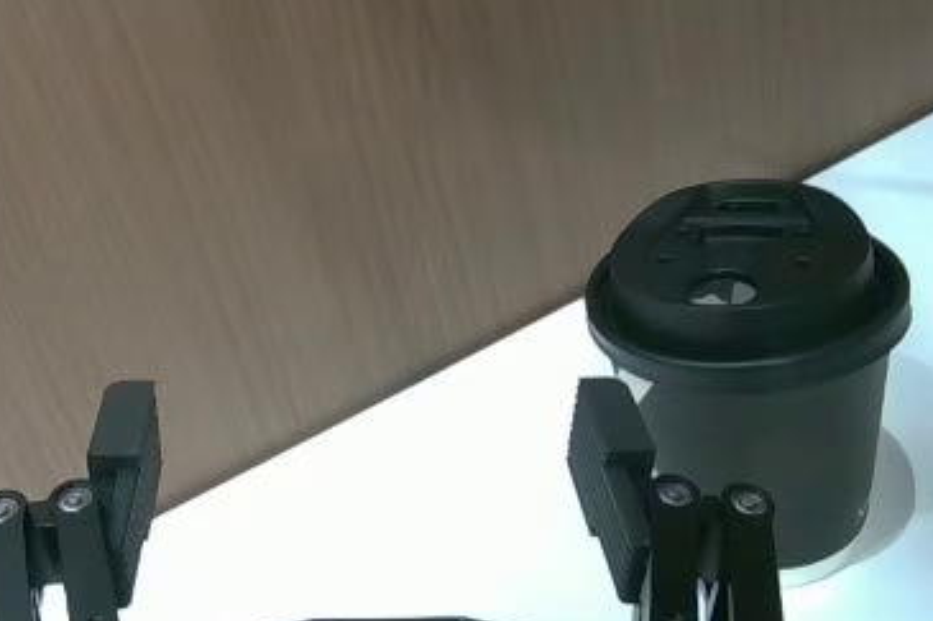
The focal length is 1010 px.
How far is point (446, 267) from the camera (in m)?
0.450
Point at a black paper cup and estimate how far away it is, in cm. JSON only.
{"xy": [750, 297], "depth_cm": 27.1}
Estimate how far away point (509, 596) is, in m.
0.340
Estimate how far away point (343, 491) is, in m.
0.411
